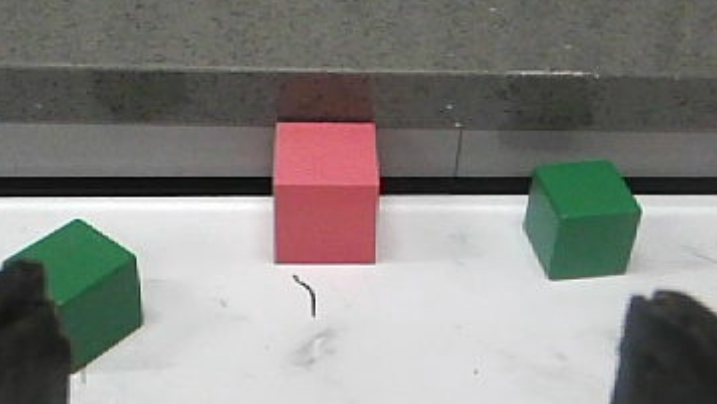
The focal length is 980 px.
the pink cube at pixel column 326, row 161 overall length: 0.082 m
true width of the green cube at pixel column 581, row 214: 0.068 m
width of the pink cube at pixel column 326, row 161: 0.058 m
